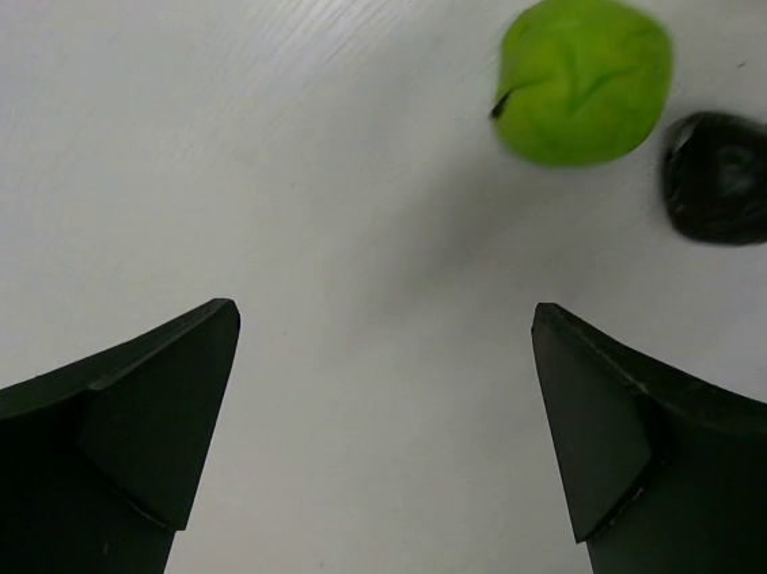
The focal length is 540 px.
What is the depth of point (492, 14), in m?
0.239
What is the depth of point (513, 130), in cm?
20.0
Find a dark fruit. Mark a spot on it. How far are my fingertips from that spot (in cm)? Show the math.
Where the fingertips would meet: at (381, 313), depth ≈ 14.9 cm
Dark fruit: at (741, 181), depth ≈ 20.9 cm
Forward = object depth - fingertip depth = 20.9 - 14.9 = 6.0 cm
Right of the fingertips ≈ 14.0 cm
Down from the fingertips ≈ -4.5 cm
Distance = √(forward² + right² + down²) = √(6.0² + 14.0² + (-4.5)²) = 15.9 cm
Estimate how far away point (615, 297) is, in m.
0.289
